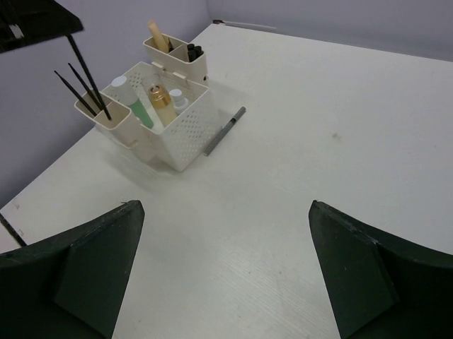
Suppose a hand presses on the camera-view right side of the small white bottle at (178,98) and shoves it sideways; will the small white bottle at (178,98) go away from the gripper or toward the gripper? away from the gripper
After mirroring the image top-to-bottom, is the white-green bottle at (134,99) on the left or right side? left
